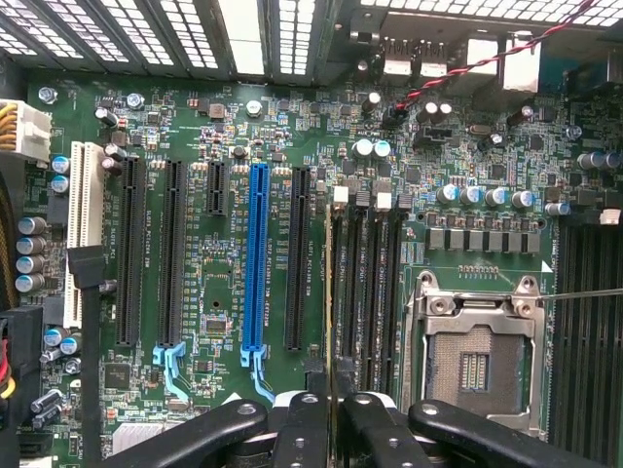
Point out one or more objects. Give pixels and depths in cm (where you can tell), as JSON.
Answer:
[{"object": "open CPU socket", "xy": [477, 365], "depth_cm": 20.0}, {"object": "ram", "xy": [328, 292]}, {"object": "motherboard", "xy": [194, 145], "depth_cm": 19.2}]

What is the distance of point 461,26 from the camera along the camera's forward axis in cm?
16.9

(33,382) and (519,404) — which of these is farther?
(519,404)

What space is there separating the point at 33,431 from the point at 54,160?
0.13 meters

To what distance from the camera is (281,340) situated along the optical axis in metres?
0.20

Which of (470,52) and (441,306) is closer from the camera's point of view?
(470,52)

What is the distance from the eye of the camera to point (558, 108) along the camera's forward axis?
0.674ft

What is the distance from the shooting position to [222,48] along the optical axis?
161mm

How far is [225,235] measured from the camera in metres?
0.19

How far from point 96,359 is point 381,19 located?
0.20 m

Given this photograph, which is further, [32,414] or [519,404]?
[519,404]

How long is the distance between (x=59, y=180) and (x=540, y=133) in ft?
0.81

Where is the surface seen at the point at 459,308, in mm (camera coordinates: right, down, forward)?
(78, 36, 199)

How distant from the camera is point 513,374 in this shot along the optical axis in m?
0.20

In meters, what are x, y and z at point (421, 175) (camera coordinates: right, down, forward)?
(0.058, -0.033, 0.200)

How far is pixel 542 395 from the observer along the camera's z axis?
0.20 m

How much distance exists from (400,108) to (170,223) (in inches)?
4.80

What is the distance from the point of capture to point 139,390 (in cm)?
19.1
